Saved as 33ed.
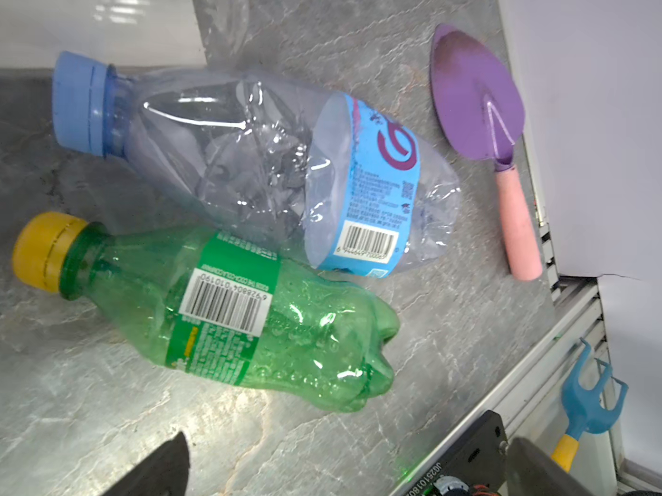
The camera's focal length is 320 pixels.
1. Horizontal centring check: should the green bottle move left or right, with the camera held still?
right
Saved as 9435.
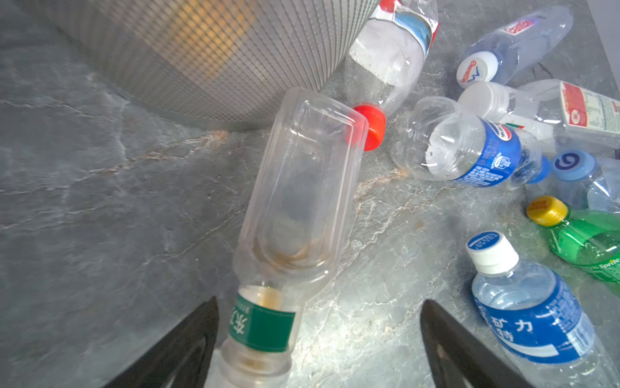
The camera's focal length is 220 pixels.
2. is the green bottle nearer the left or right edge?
right
